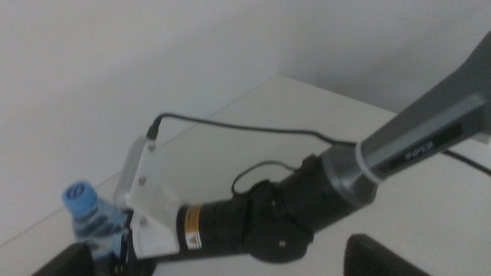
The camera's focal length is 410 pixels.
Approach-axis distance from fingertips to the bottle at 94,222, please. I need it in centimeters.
Approx. 27.2 centimetres.

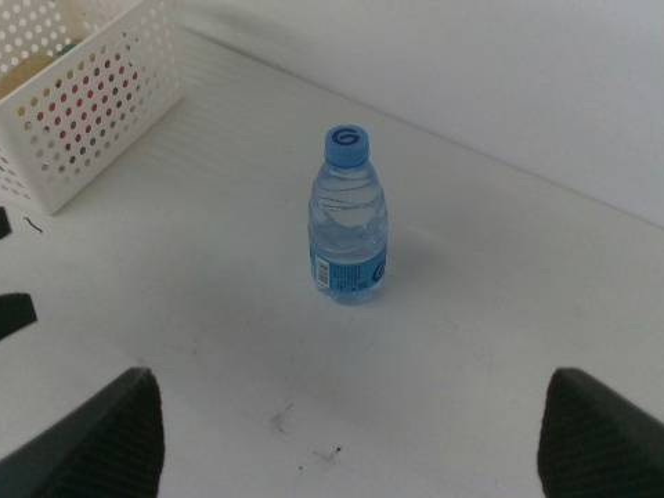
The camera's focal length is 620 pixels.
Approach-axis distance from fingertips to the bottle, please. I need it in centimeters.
Approx. 34.4 centimetres.

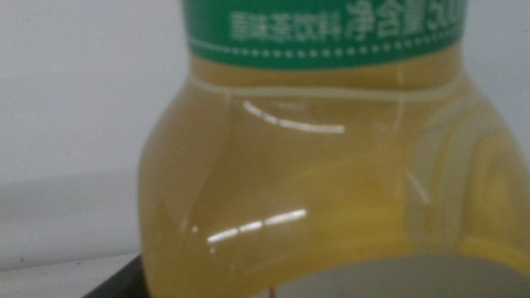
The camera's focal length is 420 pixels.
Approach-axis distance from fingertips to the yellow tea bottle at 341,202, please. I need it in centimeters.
Approx. 12.7 centimetres.

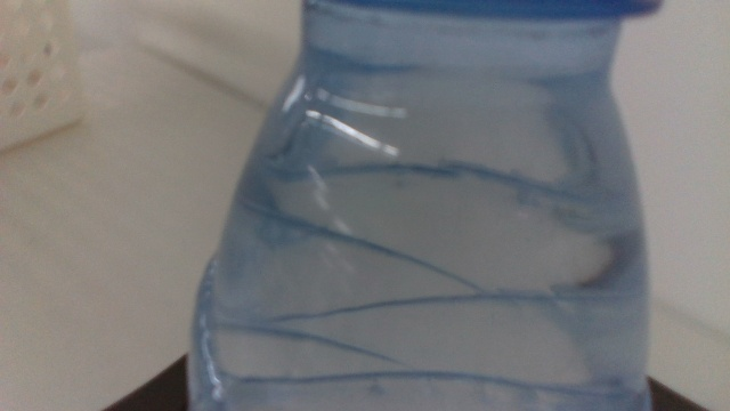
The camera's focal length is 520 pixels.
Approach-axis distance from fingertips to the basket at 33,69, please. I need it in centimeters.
Approx. 21.8 centimetres.

